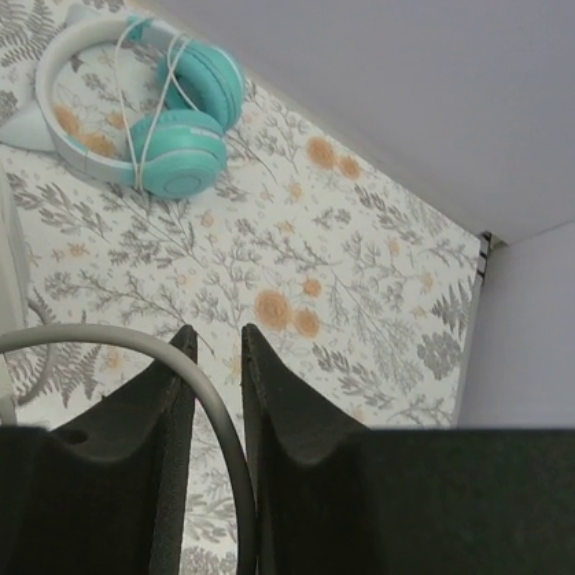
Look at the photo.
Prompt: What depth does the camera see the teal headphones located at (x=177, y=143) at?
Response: ~44.2cm.

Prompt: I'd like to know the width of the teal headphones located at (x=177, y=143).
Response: ~17.0cm.

